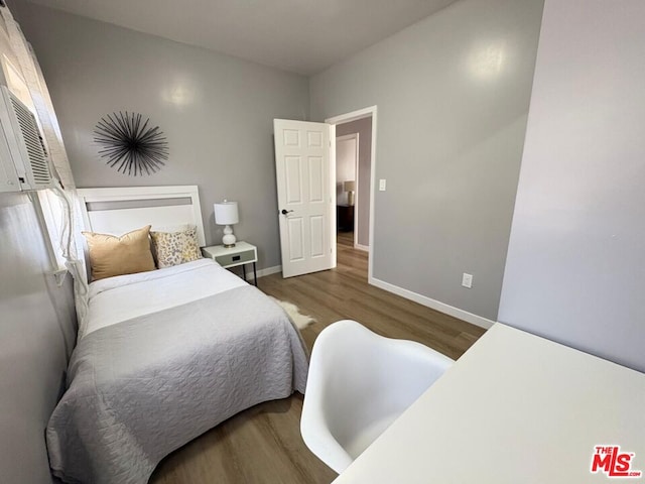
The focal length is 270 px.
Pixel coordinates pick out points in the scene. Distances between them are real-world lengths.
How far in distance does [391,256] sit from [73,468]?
273 centimetres

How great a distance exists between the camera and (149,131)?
102 inches

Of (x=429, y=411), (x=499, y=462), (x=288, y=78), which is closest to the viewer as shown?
(x=499, y=462)

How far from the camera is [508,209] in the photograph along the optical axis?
2041 mm

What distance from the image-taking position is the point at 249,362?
1443mm

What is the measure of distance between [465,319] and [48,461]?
8.99 ft

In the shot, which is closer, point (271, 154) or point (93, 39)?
point (93, 39)

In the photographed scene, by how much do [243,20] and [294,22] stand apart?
0.43 m

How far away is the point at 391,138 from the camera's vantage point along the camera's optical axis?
2.73 meters

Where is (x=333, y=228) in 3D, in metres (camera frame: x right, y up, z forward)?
(0.15, 0.19, 3.78)

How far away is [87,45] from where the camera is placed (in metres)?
2.22

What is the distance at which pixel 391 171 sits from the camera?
280 centimetres

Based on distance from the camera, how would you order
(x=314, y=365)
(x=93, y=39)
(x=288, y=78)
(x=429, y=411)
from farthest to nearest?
(x=288, y=78) > (x=93, y=39) > (x=314, y=365) > (x=429, y=411)

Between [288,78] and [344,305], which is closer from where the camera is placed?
[344,305]

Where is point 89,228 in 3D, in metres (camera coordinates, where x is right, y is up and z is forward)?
(-2.07, 0.12, 2.35)

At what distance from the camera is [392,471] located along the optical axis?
473mm

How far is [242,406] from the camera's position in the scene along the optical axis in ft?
4.86

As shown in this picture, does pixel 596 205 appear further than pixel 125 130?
No

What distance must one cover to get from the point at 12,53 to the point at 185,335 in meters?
1.70

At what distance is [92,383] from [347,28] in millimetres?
3032

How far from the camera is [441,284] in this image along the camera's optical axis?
8.42ft

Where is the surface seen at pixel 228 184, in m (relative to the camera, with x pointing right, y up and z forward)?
(-1.11, 0.68, 3.13)

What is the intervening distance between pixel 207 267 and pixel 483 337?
6.84 feet
